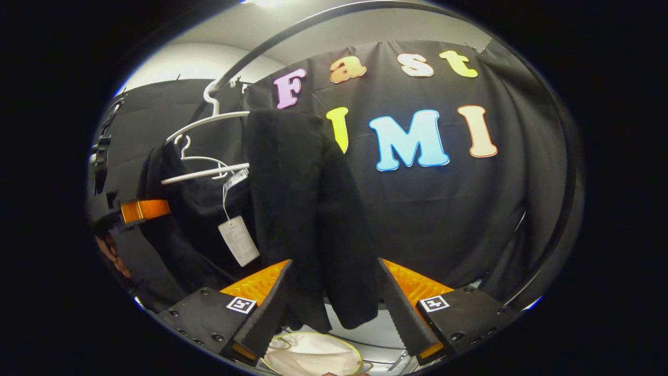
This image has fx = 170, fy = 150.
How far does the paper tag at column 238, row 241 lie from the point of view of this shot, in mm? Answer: about 234 mm
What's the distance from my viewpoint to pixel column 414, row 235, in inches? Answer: about 29.6 in
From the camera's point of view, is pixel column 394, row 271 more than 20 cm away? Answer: no
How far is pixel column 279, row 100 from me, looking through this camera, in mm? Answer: about 948 mm
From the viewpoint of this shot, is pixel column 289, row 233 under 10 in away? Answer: yes
